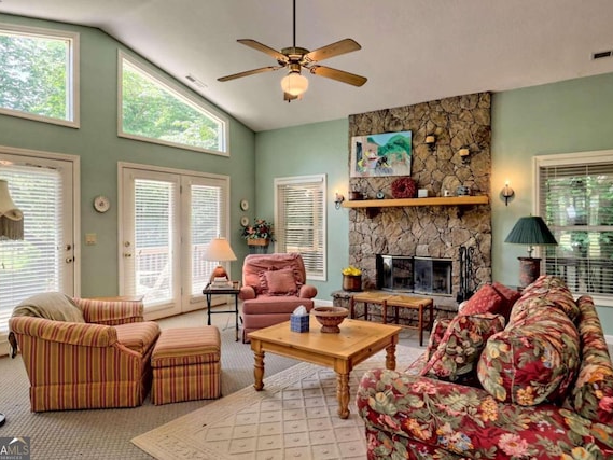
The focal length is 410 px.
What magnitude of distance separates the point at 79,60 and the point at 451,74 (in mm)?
4518

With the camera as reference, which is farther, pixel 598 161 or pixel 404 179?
pixel 404 179

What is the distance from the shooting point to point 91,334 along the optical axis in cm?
290

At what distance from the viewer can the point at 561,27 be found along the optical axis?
3.94 meters

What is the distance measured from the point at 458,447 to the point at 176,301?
5126 millimetres

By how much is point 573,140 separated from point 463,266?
6.52 feet

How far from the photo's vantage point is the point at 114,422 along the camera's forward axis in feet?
9.24

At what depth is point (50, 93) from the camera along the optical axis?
4.74 m

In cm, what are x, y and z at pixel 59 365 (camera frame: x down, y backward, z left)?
(97, -293, 176)

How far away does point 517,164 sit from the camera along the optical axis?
204 inches

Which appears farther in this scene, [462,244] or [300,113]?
[300,113]

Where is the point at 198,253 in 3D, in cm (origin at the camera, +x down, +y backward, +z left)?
(37, -644, 169)

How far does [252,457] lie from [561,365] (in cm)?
174

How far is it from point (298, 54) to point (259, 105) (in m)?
3.52

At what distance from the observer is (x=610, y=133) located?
4.65m

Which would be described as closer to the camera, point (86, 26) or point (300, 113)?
point (86, 26)

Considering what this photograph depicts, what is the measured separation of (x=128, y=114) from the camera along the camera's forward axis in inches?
220

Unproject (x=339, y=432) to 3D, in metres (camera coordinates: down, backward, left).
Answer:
(1.32, -2.68, -0.22)

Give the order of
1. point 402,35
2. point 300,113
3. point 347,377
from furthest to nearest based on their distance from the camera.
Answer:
point 300,113 → point 402,35 → point 347,377

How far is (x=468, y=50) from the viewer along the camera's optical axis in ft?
14.7

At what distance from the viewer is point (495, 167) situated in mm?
5339

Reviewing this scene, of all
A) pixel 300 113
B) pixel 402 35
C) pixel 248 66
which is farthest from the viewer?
pixel 300 113

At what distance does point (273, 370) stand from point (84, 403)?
157 cm
